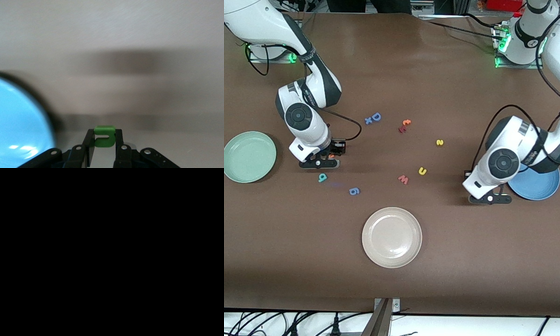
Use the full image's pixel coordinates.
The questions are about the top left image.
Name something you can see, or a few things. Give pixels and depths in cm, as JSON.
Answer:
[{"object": "blue plate", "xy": [21, 122], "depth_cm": 20.8}]

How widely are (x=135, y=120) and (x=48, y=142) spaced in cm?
12.8

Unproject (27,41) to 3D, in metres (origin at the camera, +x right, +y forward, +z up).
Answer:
(-0.111, 0.173, 0.057)

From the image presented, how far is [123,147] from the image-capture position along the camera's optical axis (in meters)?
0.116

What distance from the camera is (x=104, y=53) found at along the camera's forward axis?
0.544 ft

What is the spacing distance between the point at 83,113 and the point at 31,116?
78 mm

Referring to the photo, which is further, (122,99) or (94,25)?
(122,99)

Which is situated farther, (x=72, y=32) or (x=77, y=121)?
(x=77, y=121)

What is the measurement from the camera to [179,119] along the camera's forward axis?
0.591 ft

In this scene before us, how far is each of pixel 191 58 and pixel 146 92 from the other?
65 millimetres

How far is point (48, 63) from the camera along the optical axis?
0.585ft

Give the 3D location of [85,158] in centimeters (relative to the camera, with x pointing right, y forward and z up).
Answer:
(-2.4, 11.8, -6.4)

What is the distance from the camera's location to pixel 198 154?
0.194 metres

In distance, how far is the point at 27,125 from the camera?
0.680 ft

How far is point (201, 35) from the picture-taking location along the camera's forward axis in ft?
0.481

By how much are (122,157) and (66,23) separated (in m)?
0.154

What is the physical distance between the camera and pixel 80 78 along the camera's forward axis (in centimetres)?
18.0

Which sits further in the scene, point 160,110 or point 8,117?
point 8,117
